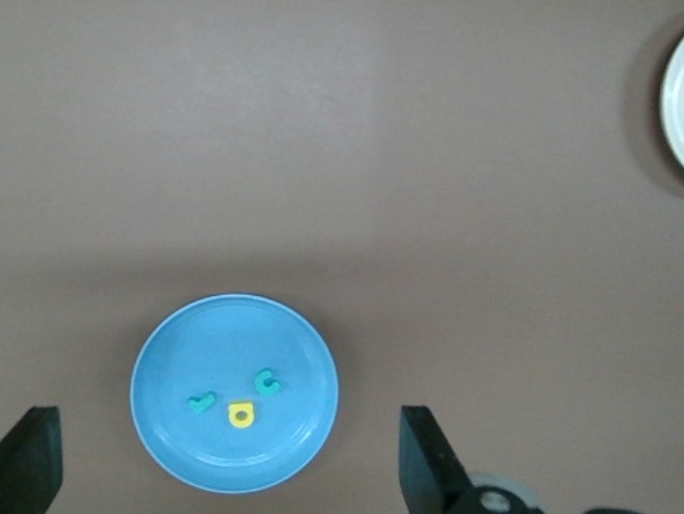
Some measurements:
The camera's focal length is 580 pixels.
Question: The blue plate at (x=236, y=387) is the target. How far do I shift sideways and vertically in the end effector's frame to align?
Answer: Left by 0.022 m and down by 0.156 m.

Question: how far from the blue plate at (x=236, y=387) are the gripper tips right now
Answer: 0.420 m.

